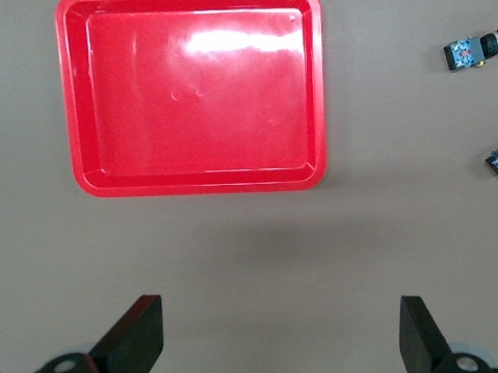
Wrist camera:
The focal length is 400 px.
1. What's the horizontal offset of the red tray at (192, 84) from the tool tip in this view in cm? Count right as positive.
-14.4
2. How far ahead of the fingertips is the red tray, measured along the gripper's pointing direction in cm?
38.5
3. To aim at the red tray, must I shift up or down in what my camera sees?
up
